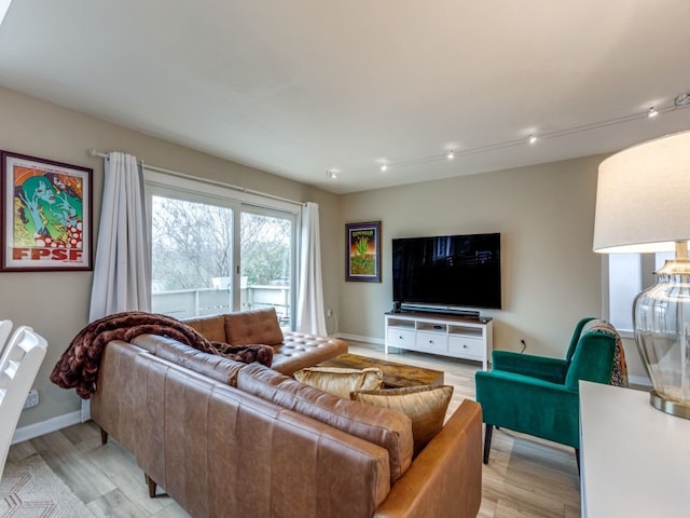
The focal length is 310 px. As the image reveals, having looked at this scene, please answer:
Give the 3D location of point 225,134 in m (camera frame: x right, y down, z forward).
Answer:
(-1.12, -1.17, 2.93)

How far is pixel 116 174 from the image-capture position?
8.63 ft

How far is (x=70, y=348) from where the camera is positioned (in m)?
2.07

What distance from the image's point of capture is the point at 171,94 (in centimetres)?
224

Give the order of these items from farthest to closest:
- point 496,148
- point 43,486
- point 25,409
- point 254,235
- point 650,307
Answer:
point 254,235
point 496,148
point 25,409
point 43,486
point 650,307

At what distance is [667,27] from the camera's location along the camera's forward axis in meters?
1.60

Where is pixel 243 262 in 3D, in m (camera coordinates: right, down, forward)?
(-1.27, 0.05, 3.88)

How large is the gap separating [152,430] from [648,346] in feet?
6.95

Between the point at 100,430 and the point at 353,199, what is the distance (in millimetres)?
4162

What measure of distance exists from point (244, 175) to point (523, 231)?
3497 mm

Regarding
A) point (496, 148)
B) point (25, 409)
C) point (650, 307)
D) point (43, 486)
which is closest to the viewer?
point (650, 307)

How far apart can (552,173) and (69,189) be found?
4.76m

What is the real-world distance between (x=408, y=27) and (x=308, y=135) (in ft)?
4.92

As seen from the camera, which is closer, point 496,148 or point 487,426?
point 487,426

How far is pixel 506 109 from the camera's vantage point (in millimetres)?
2449

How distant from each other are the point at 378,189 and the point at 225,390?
4.16 metres

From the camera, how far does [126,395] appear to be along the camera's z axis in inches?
68.8

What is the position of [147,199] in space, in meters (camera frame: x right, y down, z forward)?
(-1.87, -0.57, 2.96)

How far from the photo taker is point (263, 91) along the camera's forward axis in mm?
2193

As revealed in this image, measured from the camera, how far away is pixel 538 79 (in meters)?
2.04

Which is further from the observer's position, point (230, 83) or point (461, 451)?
point (230, 83)

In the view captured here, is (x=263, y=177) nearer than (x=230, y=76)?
No

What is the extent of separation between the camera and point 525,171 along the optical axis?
3812 millimetres
